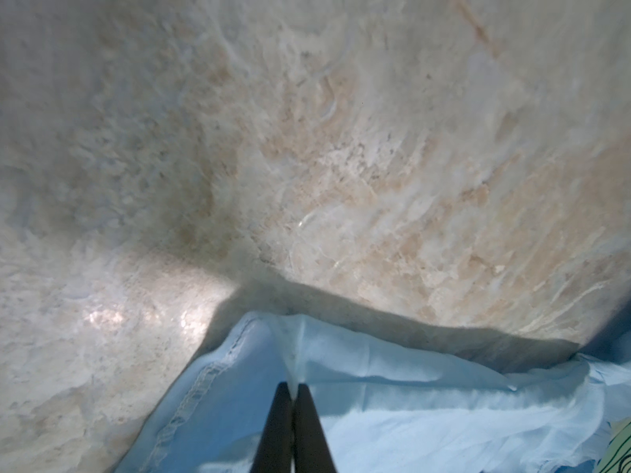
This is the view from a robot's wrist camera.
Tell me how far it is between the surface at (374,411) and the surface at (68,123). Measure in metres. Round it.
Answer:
distance from the surface at (374,411) to the surface at (68,123) is roughly 0.17m
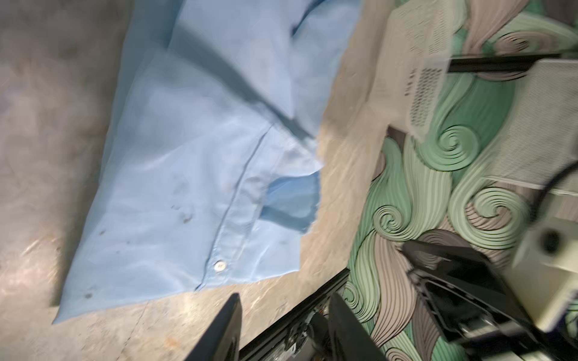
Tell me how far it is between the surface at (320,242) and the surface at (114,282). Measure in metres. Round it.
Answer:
distance from the surface at (320,242) to the surface at (114,282) is roughly 0.42m
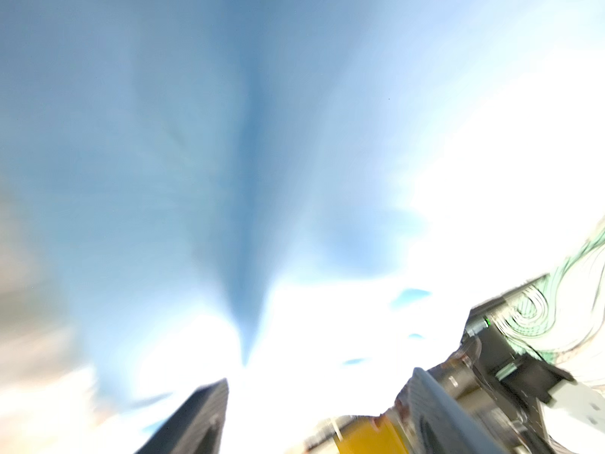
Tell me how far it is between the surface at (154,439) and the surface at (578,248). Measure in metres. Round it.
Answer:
distance from the surface at (154,439) to the surface at (578,248) is roughly 0.78m
